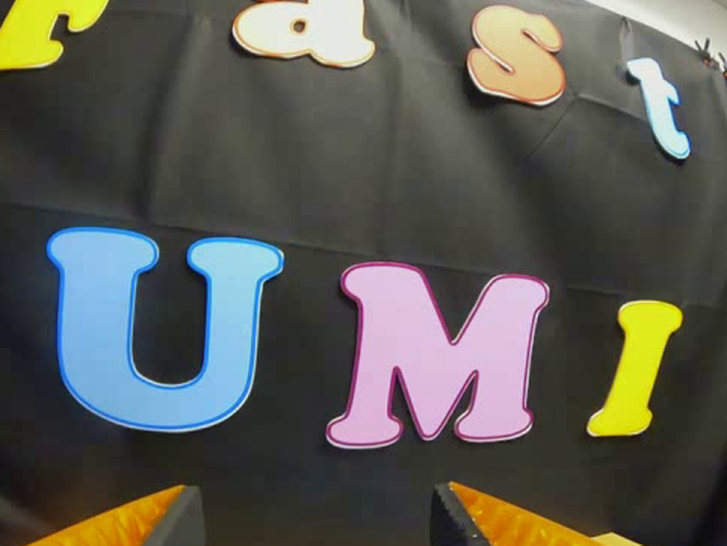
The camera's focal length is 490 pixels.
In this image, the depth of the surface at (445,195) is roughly 0.73 m.
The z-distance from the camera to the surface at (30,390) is 0.56 m.
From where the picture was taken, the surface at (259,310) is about 0.64 m away.
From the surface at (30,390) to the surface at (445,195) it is 0.71 m.
